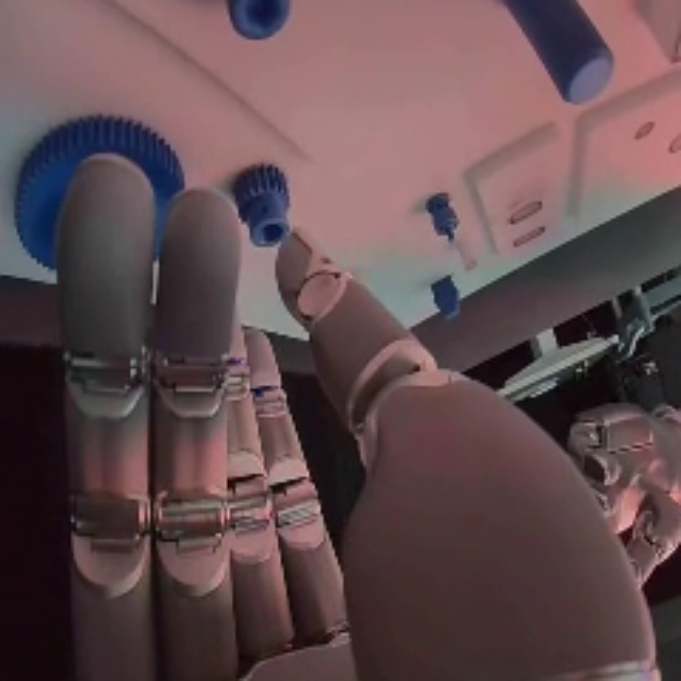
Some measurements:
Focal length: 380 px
[request] How far does the camera sit from the longer peg at pixel (551,18) in centimeters? Answer in a sentence.
[reply] In camera coordinates, the longer peg at pixel (551,18) has a depth of 7.6 cm.
[request] How far does the camera sit from pixel (390,276) in centimeters? Tell me briefly.
[reply] Pixel (390,276) has a depth from the camera of 26.8 cm.
[request] Is pixel (268,80) less than 6.4 cm away from where the picture was taken?
[reply] No
[request] I'd like the distance from the camera to the large blue gear at pixel (52,177). I need it in centimeters. Answer in a sentence.
[reply] From where the picture was taken, the large blue gear at pixel (52,177) is about 9.7 cm away.
[request] What is the distance between the camera and the smaller gear at pixel (262,197) in centimeters? Answer in a sentence.
[reply] The distance between the lens and the smaller gear at pixel (262,197) is 14.2 cm.
[request] How far back from the lens is pixel (673,591) in centimeters? Tell me briefly.
[reply] The distance from the camera to pixel (673,591) is 201.5 cm.
[request] Work out how far pixel (543,361) is from the camera's viewpoint. I need it in centimeters. Tell me briefly.
[reply] The camera is separated from pixel (543,361) by 147.7 cm.
